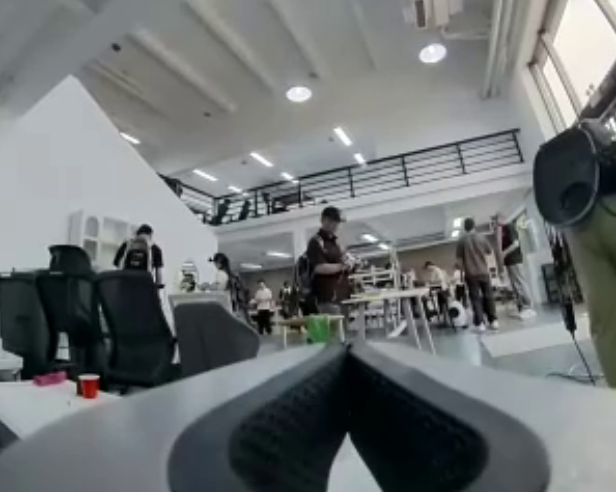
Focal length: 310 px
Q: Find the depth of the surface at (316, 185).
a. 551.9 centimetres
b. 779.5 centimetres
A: b. 779.5 centimetres
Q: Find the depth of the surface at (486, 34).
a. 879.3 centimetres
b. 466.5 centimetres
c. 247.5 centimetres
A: b. 466.5 centimetres
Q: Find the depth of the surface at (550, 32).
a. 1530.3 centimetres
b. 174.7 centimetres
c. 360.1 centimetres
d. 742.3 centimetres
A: c. 360.1 centimetres
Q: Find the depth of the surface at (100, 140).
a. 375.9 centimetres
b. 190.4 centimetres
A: a. 375.9 centimetres
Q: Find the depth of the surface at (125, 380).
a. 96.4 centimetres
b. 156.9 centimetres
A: b. 156.9 centimetres
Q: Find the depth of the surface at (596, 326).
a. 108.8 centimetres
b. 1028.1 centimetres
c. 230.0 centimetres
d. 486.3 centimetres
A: a. 108.8 centimetres
